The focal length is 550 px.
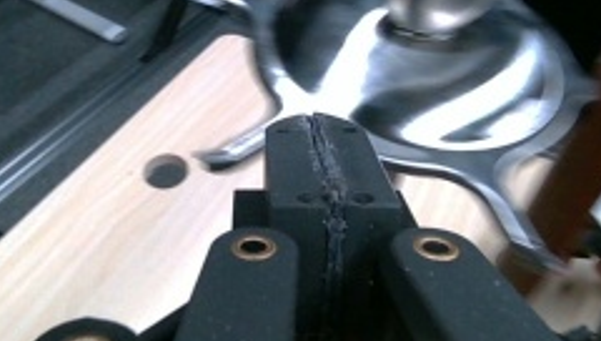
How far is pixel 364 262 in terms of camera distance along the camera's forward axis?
0.085m

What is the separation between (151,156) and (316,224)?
55.9cm

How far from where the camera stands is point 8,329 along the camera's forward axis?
0.478 metres

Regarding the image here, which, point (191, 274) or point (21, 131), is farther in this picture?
point (21, 131)

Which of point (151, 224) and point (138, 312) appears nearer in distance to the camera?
point (138, 312)

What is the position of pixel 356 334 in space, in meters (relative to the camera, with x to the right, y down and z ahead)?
(0.009, 0.026, 0.088)

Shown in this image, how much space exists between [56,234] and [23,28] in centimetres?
153.9

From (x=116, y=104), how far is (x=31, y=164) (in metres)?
0.306

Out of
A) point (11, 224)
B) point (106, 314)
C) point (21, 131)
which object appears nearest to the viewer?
point (106, 314)

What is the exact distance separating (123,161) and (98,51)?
1.291 meters

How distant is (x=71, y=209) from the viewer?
56.2 centimetres

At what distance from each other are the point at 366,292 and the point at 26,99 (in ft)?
5.708

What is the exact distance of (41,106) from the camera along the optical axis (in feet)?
5.167

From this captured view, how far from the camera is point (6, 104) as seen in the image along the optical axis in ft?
5.142

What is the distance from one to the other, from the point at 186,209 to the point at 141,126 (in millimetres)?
135

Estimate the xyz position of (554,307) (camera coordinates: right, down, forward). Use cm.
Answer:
(24.0, 12.8, 54.3)

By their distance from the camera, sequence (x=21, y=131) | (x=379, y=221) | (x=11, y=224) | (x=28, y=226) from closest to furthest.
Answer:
(x=379, y=221) < (x=28, y=226) < (x=11, y=224) < (x=21, y=131)

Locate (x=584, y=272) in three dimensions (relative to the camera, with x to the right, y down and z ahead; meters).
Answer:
(0.282, 0.099, 0.568)

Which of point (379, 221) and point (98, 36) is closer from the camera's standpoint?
point (379, 221)

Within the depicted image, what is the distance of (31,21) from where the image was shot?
1.816 meters

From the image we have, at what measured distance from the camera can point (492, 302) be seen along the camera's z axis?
0.214 ft

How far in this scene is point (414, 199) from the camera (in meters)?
0.608

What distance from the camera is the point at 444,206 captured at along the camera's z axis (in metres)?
0.604
